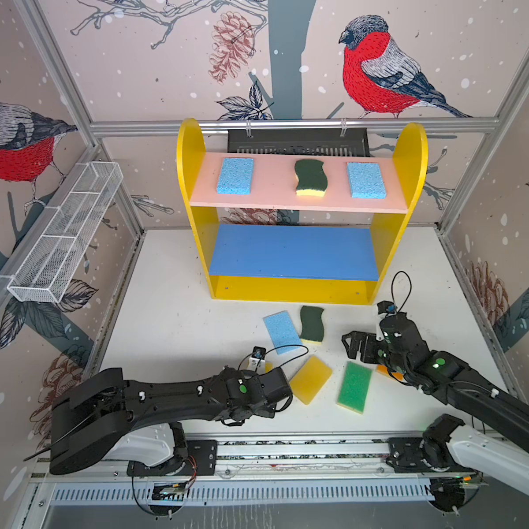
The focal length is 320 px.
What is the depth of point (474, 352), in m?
0.912
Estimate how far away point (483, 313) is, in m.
1.045
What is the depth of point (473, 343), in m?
0.934
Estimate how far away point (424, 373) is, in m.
0.588
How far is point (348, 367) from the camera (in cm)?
87.1
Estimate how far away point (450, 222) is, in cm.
122.8
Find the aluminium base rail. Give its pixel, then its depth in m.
(226, 455), 0.762 m
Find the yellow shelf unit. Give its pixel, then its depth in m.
(311, 262), 0.950 m
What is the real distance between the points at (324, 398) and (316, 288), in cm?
33.2
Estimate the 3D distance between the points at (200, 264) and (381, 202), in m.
0.506
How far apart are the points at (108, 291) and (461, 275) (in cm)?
124.1
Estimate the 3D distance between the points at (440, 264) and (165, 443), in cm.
99.7
